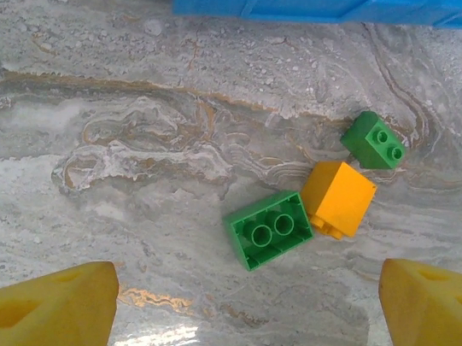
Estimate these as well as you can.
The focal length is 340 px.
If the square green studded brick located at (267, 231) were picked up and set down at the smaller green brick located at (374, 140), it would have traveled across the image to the right.
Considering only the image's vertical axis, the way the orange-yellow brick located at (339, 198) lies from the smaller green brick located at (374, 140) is down.
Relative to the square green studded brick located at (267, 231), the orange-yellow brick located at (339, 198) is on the right in the image.
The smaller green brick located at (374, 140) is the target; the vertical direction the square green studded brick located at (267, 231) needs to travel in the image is up.
